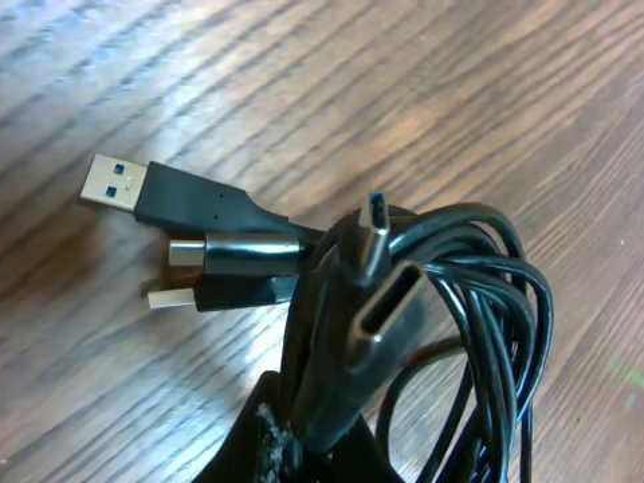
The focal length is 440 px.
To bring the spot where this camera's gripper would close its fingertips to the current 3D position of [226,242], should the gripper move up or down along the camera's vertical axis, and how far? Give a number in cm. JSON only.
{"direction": "up", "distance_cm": 3.4}

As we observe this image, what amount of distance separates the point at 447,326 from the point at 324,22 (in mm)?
126

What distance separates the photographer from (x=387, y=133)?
150mm

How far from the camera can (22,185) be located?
0.099 meters

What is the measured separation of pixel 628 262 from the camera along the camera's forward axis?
255 mm

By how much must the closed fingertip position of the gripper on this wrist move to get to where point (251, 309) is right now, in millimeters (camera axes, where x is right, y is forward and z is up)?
(-19, 40, 13)

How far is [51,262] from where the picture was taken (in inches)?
4.12

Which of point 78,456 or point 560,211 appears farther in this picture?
point 560,211

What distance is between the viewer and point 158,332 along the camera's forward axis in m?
0.121

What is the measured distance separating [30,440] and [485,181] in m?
0.176

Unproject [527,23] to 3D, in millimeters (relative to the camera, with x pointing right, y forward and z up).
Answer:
(83, 177, 88)

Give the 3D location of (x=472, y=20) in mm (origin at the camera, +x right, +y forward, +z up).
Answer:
(56, 162, 82)

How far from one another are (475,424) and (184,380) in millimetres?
92

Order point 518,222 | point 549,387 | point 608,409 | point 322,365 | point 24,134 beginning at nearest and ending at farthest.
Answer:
point 322,365
point 24,134
point 518,222
point 549,387
point 608,409

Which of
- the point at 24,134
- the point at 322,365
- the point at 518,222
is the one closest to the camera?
the point at 322,365

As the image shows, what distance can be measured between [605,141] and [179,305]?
219 mm

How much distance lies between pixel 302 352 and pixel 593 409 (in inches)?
10.48

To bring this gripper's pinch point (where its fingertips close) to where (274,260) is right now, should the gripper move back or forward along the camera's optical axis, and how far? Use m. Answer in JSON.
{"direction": "forward", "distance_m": 0.018}

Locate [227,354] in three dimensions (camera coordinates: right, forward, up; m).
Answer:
(-0.029, 0.133, -0.035)

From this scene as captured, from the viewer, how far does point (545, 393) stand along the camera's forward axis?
234 mm

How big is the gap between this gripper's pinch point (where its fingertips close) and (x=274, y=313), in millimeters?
47

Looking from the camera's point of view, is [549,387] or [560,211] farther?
[549,387]

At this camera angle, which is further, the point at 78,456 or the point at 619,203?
the point at 619,203

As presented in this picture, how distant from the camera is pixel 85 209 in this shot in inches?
4.19

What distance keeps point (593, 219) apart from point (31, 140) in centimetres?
24.5

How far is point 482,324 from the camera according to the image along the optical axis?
0.407 ft

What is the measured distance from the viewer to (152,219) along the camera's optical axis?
0.349 ft
